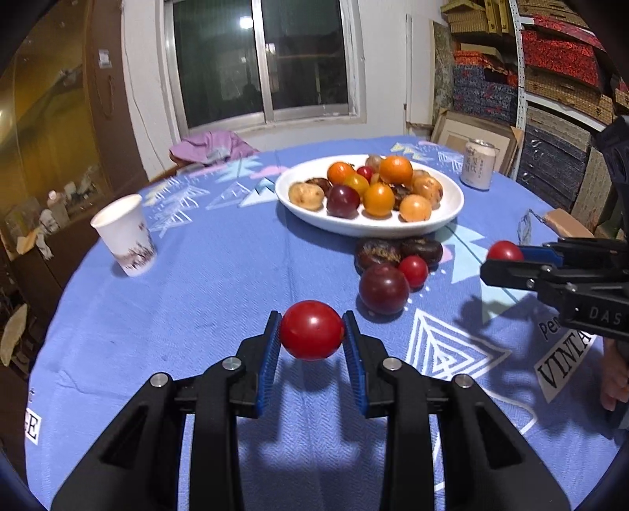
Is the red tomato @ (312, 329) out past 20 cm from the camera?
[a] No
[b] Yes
a
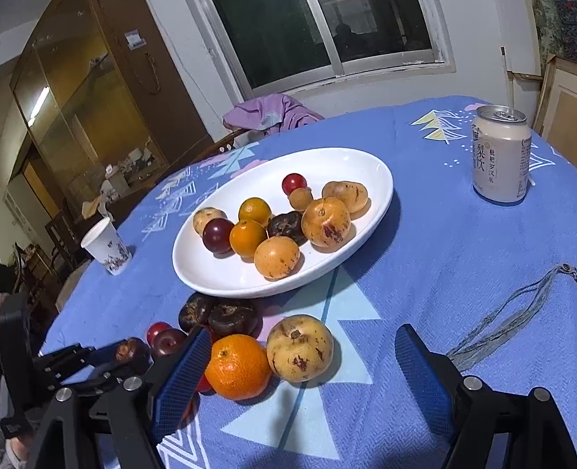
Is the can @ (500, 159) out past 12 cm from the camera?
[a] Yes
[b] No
a
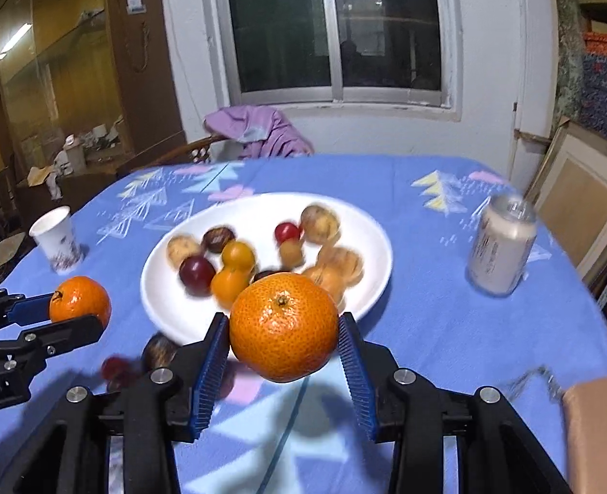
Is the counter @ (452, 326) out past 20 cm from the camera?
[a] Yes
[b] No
a
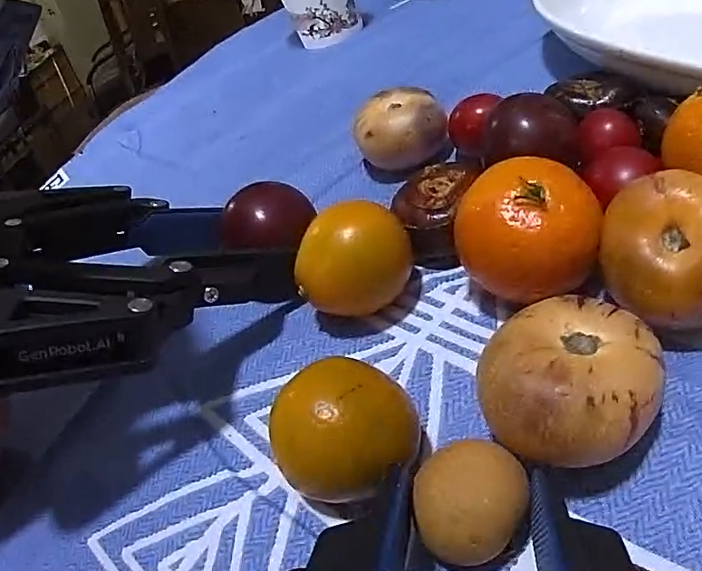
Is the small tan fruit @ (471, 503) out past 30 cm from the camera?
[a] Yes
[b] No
b
